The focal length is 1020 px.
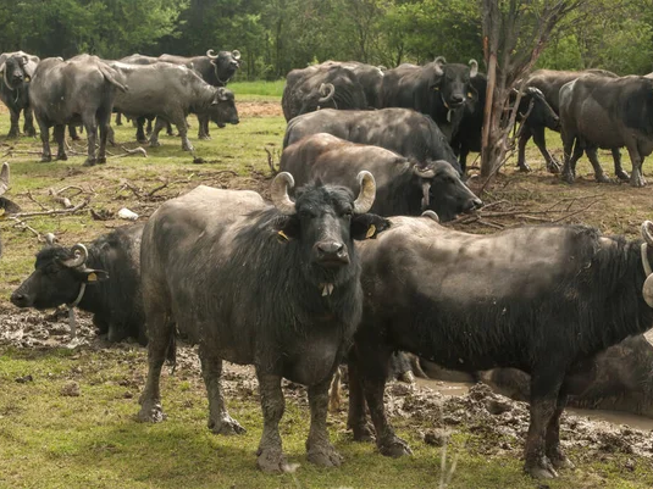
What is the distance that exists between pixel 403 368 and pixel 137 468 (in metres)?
3.32

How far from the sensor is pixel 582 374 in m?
7.44

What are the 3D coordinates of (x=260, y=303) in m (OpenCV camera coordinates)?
(-0.45, 0.40, 7.07)

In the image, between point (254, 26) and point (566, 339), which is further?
point (254, 26)

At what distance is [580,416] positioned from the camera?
29.6ft

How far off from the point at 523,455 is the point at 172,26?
47.9 meters

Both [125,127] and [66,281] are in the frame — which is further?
[125,127]

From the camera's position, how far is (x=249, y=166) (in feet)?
66.7

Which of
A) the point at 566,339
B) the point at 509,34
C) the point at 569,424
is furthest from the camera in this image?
the point at 509,34

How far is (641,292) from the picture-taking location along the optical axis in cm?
706

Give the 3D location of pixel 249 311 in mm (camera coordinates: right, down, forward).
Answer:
(-536, 468, 7138)

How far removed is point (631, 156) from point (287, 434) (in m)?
12.2

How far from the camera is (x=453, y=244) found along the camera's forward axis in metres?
7.65

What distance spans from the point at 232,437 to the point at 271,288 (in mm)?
1448

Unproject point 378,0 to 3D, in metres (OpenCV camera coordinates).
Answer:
(2.13, -9.88, 41.46)

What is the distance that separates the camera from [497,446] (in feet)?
25.7

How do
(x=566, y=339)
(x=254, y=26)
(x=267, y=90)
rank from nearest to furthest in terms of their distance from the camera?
1. (x=566, y=339)
2. (x=267, y=90)
3. (x=254, y=26)

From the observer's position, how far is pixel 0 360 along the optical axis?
9.84m

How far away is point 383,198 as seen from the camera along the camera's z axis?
11873mm

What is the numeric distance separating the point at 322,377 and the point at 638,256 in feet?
7.71

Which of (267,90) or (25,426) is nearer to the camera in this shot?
(25,426)

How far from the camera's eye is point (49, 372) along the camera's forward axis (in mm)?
9516

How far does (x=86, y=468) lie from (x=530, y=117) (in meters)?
14.8
